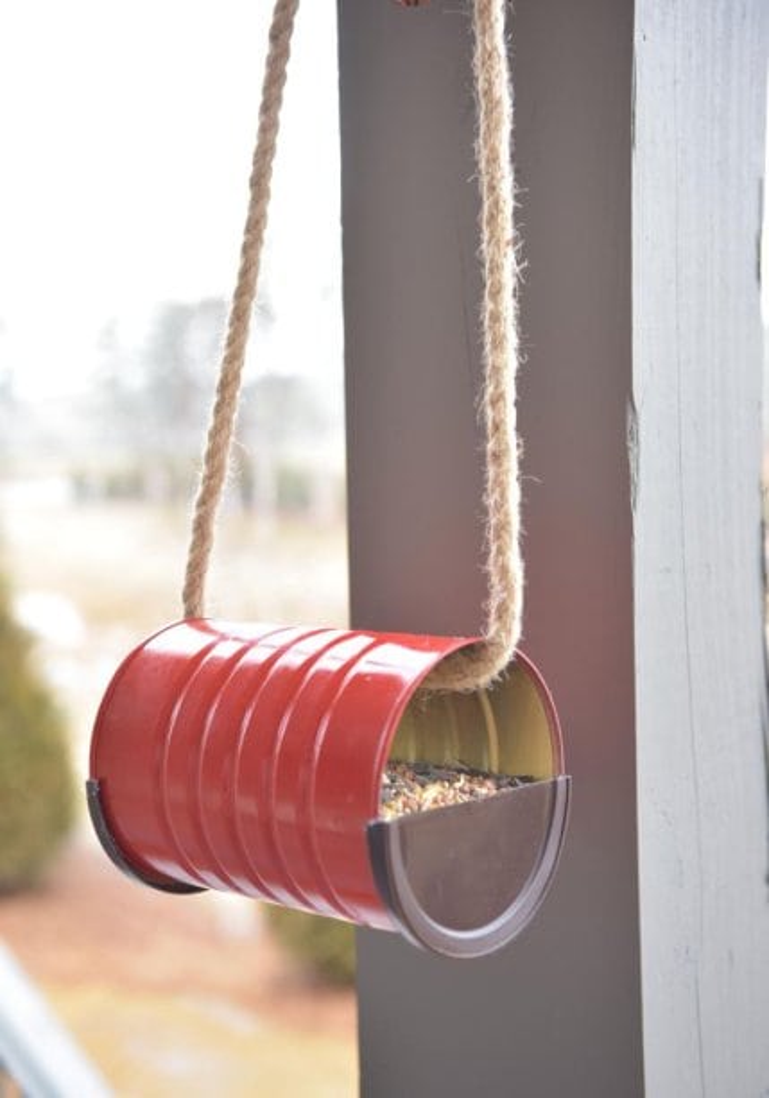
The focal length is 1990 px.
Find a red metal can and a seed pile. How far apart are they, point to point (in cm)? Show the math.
Red metal can: at (287, 756), depth ≈ 75.0 cm
Seed pile: at (438, 787), depth ≈ 79.0 cm
Difference in the image plane ≈ 6.0 cm
Depth difference = 79.0 - 75.0 = 4.0 cm
Straight-line distance = √(difference in the image plane² + depth difference²) = √(6.0² + 4.0²) = 7.2 cm
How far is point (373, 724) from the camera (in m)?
0.727
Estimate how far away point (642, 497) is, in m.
0.820
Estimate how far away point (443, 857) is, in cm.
75.1
